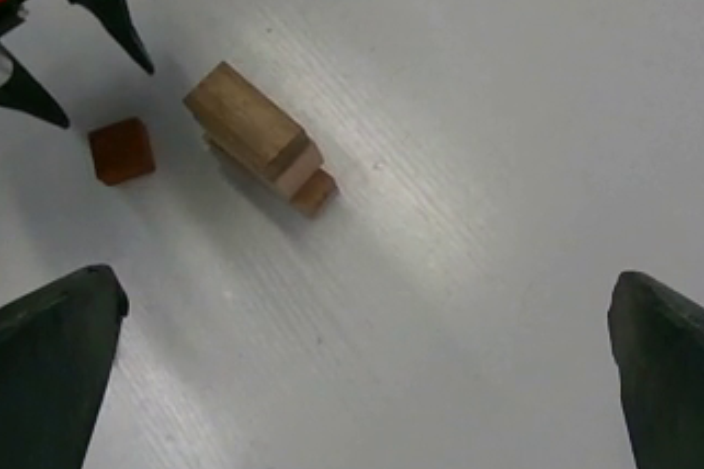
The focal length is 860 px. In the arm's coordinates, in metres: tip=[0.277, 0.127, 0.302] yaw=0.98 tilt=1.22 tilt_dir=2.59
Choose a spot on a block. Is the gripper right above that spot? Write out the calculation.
Block: at (123, 158)
Where the gripper would land: (455, 419)
Offset right in the picture ≈ -0.181 m
Offset up in the picture ≈ 0.140 m
Picture right, in the arm's axes = (cos(yaw), sin(yaw)) = (cos(0.98), sin(0.98)) = (0.557, 0.830)
Picture up, in the arm's axes = (-sin(yaw), cos(yaw)) = (-0.830, 0.557)
Move = offset right × picture right + offset up × picture up = -0.181 × (0.557, 0.830) + 0.140 × (-0.830, 0.557) = (-0.217, -0.072) m
Goal = tip + move = (0.277, 0.127) + (-0.217, -0.072) = (0.060, 0.055) m
Distance to move = √((-0.217)² + (-0.072)²) = 0.229 m
Lined up (within 0.02 m)? 0.229 ≥ 0.02, so no
